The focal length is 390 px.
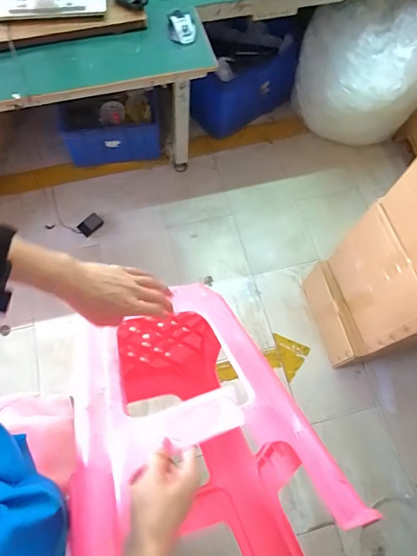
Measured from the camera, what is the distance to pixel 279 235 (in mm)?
1716

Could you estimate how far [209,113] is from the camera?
71.98 inches

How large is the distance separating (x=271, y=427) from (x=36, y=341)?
3.888 feet

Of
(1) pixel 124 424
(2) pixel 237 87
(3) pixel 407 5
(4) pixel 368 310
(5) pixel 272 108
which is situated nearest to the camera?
(1) pixel 124 424

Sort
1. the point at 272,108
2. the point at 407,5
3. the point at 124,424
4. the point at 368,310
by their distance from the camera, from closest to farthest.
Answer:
the point at 124,424
the point at 368,310
the point at 407,5
the point at 272,108

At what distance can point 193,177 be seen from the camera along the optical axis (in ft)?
6.175

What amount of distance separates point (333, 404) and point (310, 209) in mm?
803

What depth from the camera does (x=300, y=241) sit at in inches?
66.88

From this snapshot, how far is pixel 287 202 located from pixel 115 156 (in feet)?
2.667

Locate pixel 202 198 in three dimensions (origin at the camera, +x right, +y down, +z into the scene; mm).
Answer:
(-27, -359, 1755)

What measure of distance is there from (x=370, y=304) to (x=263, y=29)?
1.558 meters

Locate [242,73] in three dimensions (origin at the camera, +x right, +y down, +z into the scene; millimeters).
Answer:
(146, -872, 1657)

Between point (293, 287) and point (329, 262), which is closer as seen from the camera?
point (329, 262)

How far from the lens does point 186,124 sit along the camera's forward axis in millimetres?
1574

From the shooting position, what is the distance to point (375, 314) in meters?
1.225

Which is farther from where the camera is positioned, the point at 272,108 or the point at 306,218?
the point at 272,108

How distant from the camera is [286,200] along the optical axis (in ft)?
5.727

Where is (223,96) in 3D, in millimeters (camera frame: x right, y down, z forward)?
(65, -811, 1741)

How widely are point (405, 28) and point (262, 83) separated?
22.93 inches

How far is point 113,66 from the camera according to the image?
105.9 centimetres

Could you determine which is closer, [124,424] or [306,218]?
[124,424]

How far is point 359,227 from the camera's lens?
117.7 centimetres

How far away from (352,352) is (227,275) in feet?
1.880
